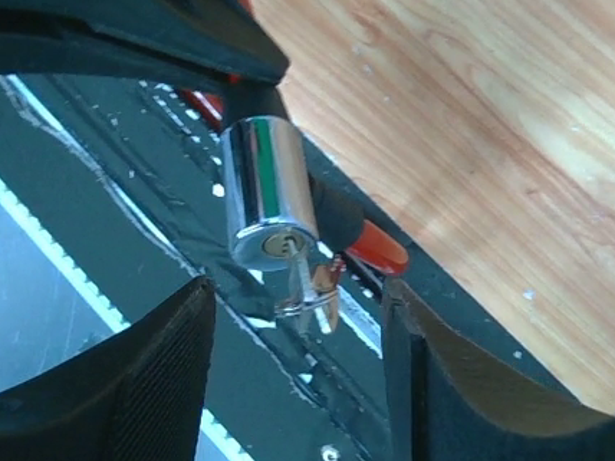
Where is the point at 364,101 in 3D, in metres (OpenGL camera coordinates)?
(0.027, 0.061, -0.290)

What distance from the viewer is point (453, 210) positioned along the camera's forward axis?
284 millimetres

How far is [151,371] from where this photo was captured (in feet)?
0.314

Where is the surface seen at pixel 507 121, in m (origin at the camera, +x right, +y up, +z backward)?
(0.089, 0.048, -0.269)

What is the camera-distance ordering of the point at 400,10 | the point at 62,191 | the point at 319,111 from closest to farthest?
the point at 400,10
the point at 319,111
the point at 62,191

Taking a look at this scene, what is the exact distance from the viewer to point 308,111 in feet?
0.984

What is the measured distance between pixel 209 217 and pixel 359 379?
0.115 metres

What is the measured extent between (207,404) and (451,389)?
28.4 centimetres

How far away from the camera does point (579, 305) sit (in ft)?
0.892

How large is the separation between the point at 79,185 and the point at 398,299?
0.886ft

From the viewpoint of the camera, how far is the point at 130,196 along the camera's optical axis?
34.0cm

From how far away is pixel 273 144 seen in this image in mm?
175

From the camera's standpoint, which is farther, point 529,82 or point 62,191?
point 62,191

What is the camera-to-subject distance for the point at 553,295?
0.275 metres

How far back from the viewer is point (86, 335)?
14.36 inches

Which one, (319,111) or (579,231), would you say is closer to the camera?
(579,231)

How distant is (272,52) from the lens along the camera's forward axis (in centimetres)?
19.4

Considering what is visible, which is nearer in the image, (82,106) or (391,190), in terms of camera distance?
(391,190)

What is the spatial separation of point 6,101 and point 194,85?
219mm

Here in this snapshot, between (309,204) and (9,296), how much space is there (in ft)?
0.923

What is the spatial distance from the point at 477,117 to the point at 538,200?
0.046 meters

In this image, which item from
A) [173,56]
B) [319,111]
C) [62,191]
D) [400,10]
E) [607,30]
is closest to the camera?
[173,56]

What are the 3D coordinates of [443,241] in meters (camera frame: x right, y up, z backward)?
(0.064, -0.005, -0.288)
